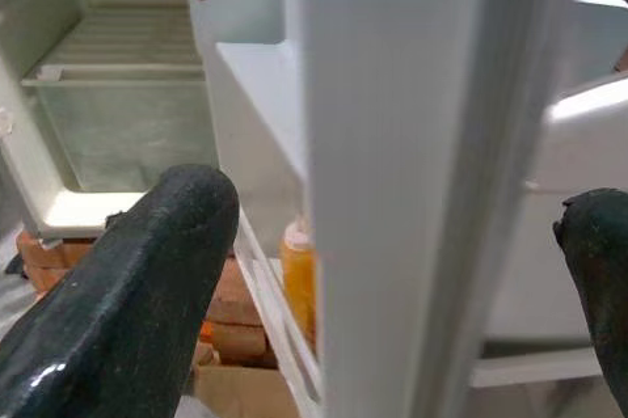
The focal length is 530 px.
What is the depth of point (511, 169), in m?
0.277
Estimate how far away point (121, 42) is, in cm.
85.9
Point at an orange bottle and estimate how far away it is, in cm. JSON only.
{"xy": [298, 250], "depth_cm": 54.2}
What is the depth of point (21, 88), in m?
0.792
